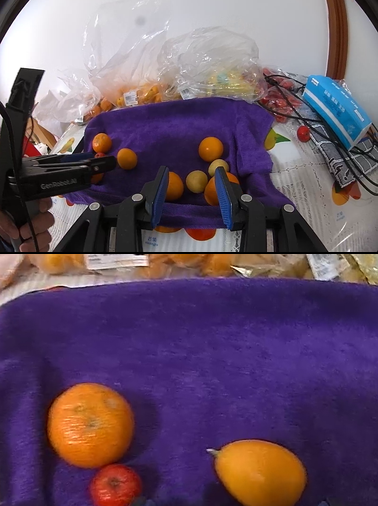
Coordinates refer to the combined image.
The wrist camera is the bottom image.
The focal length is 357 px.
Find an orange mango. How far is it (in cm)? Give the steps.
Pixel: (260, 476)
Edge pixels: (225, 490), (300, 460)
Span in the image = √((300 − 225)² + (490 − 460)²) = 81 px
True span ≈ 3.7 cm
Distance from the camera = focal length × true span ÷ span in the image = 357 × 3.7 ÷ 81 = 16.3 cm
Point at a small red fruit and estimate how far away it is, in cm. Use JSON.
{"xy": [115, 487], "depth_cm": 15.0}
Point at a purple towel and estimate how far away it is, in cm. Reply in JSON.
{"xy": [242, 353], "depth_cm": 22.7}
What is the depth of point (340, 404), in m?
0.215
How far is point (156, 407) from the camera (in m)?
0.198
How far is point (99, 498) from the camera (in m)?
0.148
